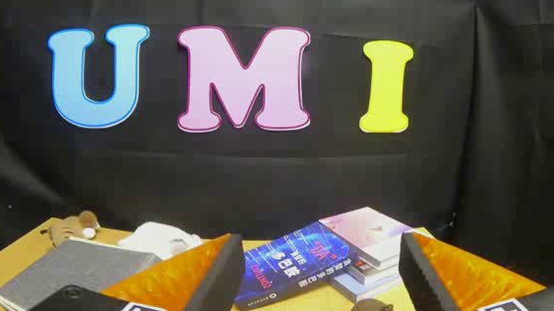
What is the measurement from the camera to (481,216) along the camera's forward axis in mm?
918

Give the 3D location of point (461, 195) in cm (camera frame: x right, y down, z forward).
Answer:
(63.7, 18.4, 99.8)

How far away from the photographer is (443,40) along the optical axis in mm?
869

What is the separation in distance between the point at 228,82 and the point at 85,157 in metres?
0.516

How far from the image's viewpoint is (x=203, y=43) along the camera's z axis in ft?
2.628

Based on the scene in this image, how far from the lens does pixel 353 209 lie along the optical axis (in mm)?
960

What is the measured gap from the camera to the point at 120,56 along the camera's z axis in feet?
2.587

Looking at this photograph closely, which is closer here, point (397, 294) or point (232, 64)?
point (397, 294)

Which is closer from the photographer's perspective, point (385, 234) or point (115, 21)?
point (385, 234)

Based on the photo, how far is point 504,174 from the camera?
2.737 ft

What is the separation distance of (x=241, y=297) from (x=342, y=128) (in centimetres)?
58.6

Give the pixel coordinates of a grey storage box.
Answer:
(68, 274)

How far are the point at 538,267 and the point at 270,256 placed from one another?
801 millimetres

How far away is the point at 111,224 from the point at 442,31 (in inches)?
50.25

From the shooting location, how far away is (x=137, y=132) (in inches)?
33.23

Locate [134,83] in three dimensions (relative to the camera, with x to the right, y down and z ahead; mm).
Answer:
(-400, -210, 811)

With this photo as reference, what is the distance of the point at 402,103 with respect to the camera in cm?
90.3

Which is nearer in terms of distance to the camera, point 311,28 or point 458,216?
point 311,28
